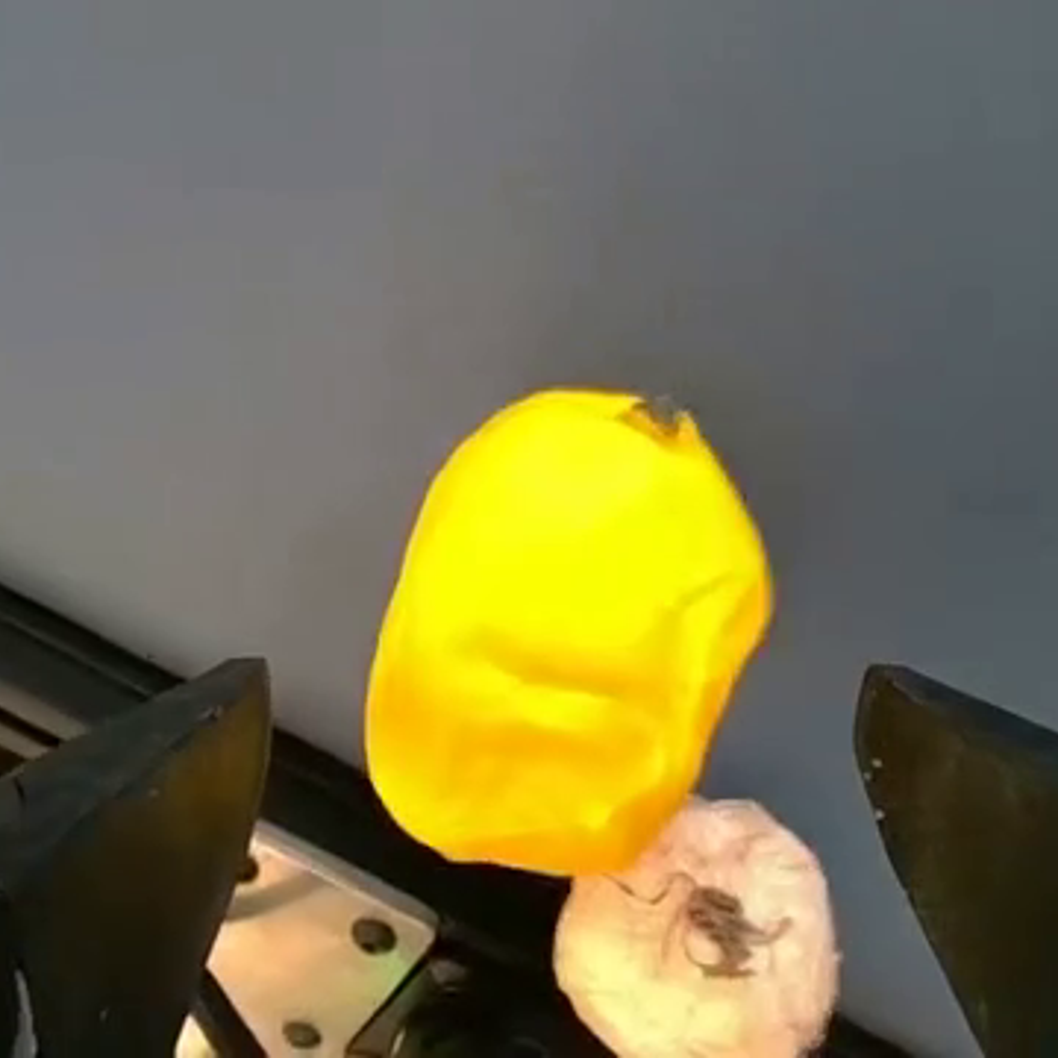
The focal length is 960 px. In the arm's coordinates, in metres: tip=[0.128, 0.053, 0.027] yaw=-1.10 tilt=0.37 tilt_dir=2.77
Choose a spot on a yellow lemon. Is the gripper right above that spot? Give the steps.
Yellow lemon: at (577, 615)
Where the gripper would land: (577, 689)
Error right in the picture: about 0.000 m
Error up in the picture: about 0.008 m
Picture right, in the arm's axes = (cos(yaw), sin(yaw)) = (cos(-1.10), sin(-1.10)) = (0.454, -0.891)
Picture up, in the arm's axes = (-sin(yaw), cos(yaw)) = (0.891, 0.454)
Move = error right * picture right + error up * picture up = 0.000 * (0.454, -0.891) + 0.008 * (0.891, 0.454) = (0.007, 0.004) m
New position = tip + move = (0.128, 0.053) + (0.007, 0.004) = (0.135, 0.057) m
Length of the move = sqrt(0.007^2 + 0.004^2) = 0.008 m
Lined up (within 0.02 m)? 0.008 < 0.02, so yes
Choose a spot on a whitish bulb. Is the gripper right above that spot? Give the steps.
Whitish bulb: at (695, 938)
Where the gripper would land: (577, 689)
Error right in the picture: about 0.019 m
Error up in the picture: about -0.049 m
Picture right, in the arm's axes = (cos(yaw), sin(yaw)) = (cos(-1.10), sin(-1.10)) = (0.454, -0.891)
Picture up, in the arm's axes = (-sin(yaw), cos(yaw)) = (0.891, 0.454)
Move = error right * picture right + error up * picture up = 0.019 * (0.454, -0.891) + (-0.049) * (0.891, 0.454) = (-0.035, -0.039) m
New position = tip + move = (0.128, 0.053) + (-0.035, -0.039) = (0.093, 0.014) m
Length of the move = sqrt((-0.035)^2 + (-0.039)^2) = 0.052 m
Lined up (within 0.02 m)? 0.052 >= 0.02, so no
